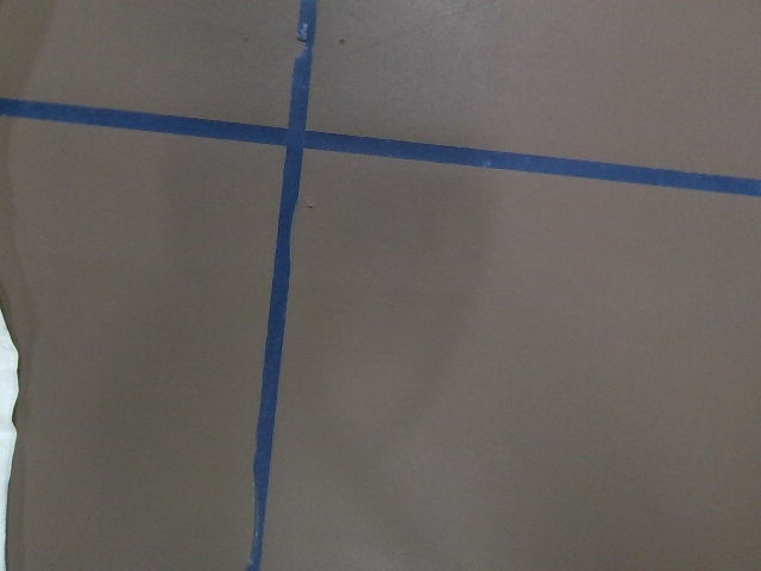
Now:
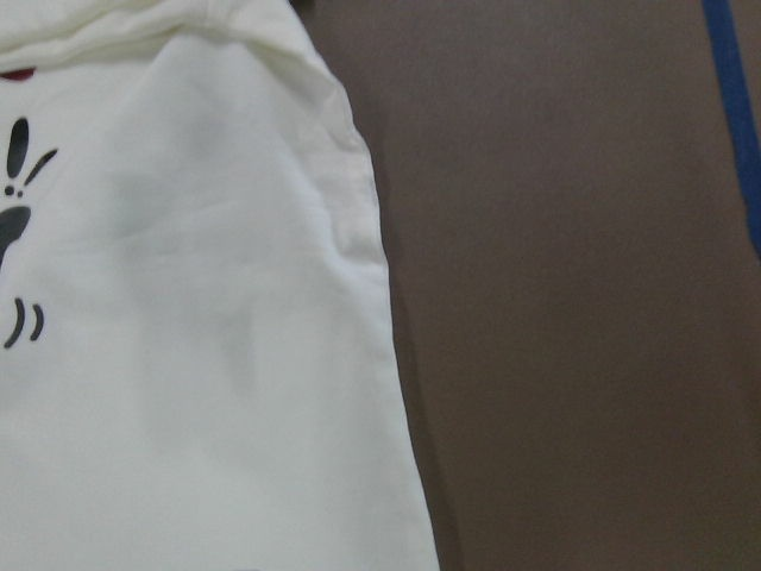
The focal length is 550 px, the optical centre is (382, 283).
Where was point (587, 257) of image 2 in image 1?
[140, 481]
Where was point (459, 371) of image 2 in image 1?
[42, 535]
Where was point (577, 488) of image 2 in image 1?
out of view
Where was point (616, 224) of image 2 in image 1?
[163, 465]
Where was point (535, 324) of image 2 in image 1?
[97, 516]
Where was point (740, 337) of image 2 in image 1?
[218, 548]
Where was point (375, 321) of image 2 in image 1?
out of view
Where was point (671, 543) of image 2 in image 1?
out of view
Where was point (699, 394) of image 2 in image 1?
out of view
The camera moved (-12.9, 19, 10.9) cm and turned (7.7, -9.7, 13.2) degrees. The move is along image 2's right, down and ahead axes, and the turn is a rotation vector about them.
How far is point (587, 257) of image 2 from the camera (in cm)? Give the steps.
Match in image 1: (140, 481)
Lens distortion: small
Corrected for the turn = (140, 481) rotated by (-7.7, 9.7, -13.2) degrees = (291, 597)
Parallax in y = 597 - 257 = 340 px
Pixels from centre = 597 - 283 = 314 px
Depth = (focal length × move down - pixels from centre × move ahead) / parallax = (550 × 19 - 314 × 10.9) / 340 = (10450 - 3422.6) / 340 = 7027.4 / 340 = 20.7 cm
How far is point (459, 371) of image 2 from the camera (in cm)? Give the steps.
Match in image 1: (42, 535)
Lens distortion: small
Corrected for the turn = (42, 535) rotated by (-7.7, 9.7, -13.2) degrees = (210, 669)
Parallax in y = 669 - 371 = 298 px
Pixels from centre = 669 - 283 = 386 px
Depth = (focal length × move down - pixels from centre × move ahead) / parallax = (550 × 19 - 386 × 10.9) / 298 = (10450 - 4207.4) / 298 = 6242.6 / 298 = 20.9 cm
